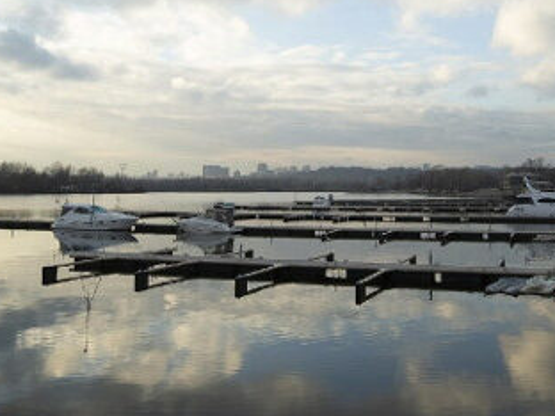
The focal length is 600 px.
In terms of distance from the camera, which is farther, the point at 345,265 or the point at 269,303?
the point at 345,265

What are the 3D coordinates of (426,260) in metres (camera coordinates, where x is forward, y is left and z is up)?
(34.61, -8.63, -2.96)

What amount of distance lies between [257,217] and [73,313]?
44919 millimetres

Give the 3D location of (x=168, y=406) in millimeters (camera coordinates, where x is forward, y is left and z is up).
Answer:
(14376, 2245, -4191)

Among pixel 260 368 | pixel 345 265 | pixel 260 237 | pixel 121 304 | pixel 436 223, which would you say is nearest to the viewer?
pixel 260 368

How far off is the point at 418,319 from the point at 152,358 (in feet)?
29.7

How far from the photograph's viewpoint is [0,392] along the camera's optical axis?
1559 cm

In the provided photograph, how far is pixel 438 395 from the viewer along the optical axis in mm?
14261

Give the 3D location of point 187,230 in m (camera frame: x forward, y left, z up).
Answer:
(49.73, 6.76, -1.54)

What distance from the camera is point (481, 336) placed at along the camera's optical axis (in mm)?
18835

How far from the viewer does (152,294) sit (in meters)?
27.2

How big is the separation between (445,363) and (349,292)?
10.4 meters

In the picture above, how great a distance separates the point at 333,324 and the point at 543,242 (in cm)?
2650

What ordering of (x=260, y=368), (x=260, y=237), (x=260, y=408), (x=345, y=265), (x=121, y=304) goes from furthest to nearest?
1. (x=260, y=237)
2. (x=345, y=265)
3. (x=121, y=304)
4. (x=260, y=368)
5. (x=260, y=408)

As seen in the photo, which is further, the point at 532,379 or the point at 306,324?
the point at 306,324

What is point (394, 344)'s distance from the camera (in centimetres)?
1856

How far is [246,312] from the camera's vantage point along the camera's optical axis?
2353 cm

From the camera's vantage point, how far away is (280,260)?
117 ft

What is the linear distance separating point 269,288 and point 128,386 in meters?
13.1

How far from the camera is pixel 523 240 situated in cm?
4334

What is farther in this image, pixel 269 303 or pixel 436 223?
pixel 436 223

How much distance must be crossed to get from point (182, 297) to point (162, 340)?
6658 millimetres

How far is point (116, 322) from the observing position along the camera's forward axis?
22186mm
